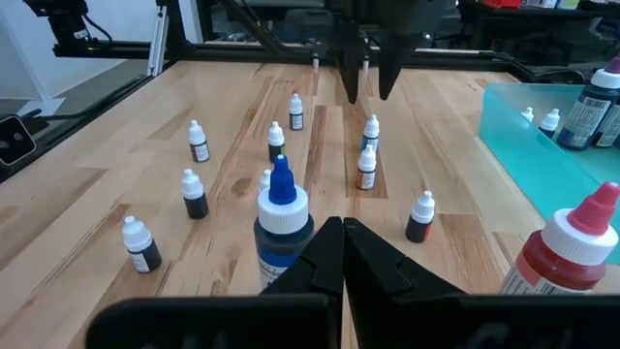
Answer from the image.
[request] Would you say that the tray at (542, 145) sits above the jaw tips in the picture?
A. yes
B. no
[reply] A
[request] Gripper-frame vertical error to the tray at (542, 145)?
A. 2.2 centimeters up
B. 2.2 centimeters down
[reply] B
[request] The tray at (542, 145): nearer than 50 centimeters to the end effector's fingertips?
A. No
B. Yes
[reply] B
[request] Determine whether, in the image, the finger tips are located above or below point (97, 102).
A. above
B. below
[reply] B
